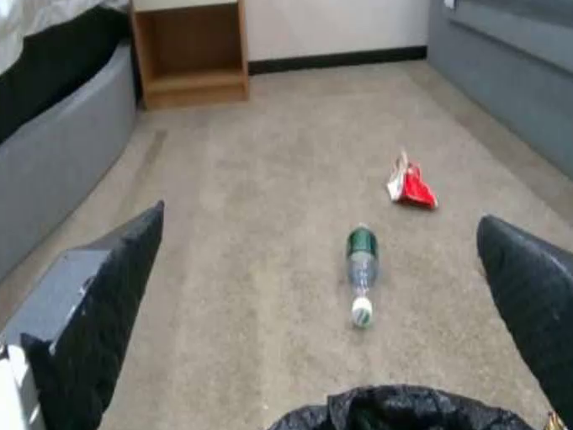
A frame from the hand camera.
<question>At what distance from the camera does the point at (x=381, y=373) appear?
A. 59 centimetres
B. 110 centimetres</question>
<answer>A</answer>
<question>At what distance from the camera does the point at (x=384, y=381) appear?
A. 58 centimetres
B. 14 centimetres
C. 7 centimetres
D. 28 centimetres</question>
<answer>A</answer>
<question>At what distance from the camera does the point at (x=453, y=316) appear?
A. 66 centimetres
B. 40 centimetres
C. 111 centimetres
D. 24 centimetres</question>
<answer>A</answer>
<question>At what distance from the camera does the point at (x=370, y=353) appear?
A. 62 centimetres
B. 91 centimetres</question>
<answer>A</answer>
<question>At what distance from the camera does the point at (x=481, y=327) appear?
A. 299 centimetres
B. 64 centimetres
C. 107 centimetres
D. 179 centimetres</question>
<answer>B</answer>
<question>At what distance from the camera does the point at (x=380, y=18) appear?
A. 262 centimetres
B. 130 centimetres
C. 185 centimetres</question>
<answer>C</answer>
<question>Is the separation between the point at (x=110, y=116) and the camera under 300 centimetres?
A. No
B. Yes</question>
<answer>B</answer>
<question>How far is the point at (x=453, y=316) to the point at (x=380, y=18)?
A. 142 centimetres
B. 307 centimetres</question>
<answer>A</answer>
